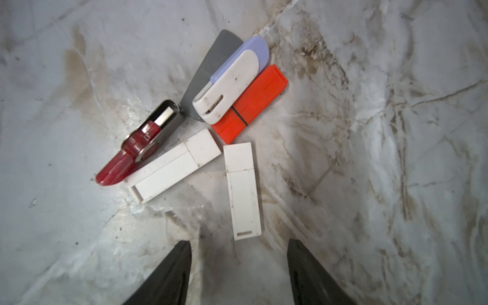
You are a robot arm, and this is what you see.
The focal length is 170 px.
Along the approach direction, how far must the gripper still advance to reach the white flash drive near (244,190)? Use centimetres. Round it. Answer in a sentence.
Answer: The along-axis distance from the fingertips to the white flash drive near (244,190) works out to 2 centimetres.
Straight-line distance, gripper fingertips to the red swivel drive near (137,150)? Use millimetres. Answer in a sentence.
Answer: Measured from the fingertips, the red swivel drive near (137,150) is 75 millimetres away.
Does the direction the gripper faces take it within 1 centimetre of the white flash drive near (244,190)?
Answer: no
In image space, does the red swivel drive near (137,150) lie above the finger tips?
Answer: Yes.
